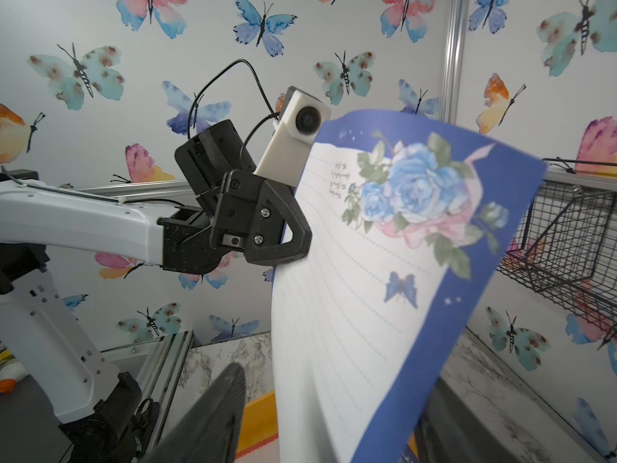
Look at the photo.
> What is the true 3D distance from the point at [53, 59] to the point at [402, 308]? Tell me briefly.
Around 73.8 centimetres, point to point.
> Distance of the point at [101, 446] from the lens? Tell me briefly.
Roughly 37.9 centimetres.
> So how far is the point at [176, 295] from the point at [388, 218]? Tell me briefly.
Around 74.2 centimetres, point to point.
> What's the depth to the point at [402, 308]? Answer in a sentence.
Its depth is about 7.7 centimetres.
> The point at [388, 218] is how far from the camera? Tell me briefly.
Estimated at 8.6 centimetres.
> Tell me the distance from the viewpoint to the point at [176, 295]. Answer in a sentence.
The depth is 70.4 centimetres.
